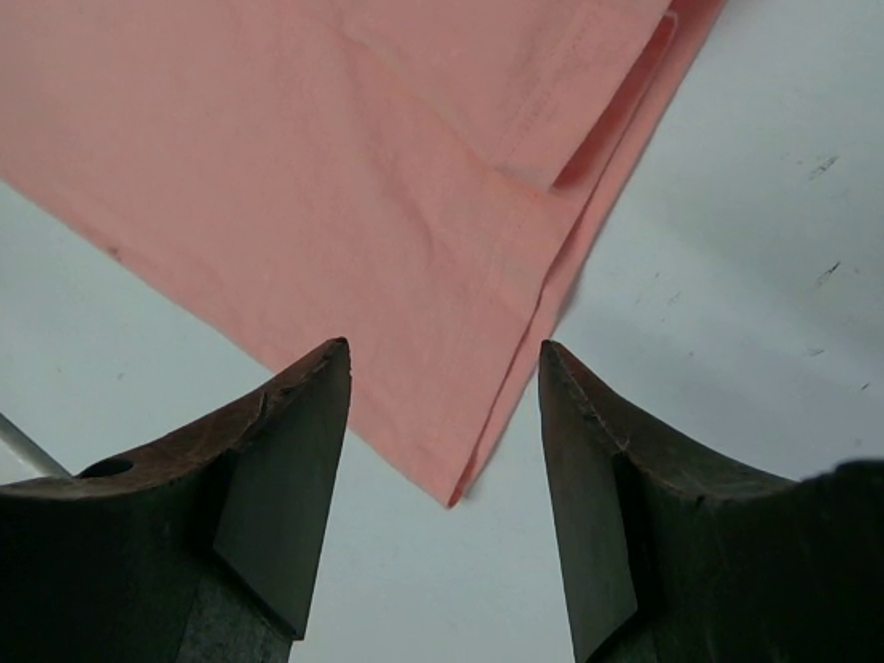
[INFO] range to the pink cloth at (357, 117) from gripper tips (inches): 6
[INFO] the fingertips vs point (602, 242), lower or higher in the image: lower
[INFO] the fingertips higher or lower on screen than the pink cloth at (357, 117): lower
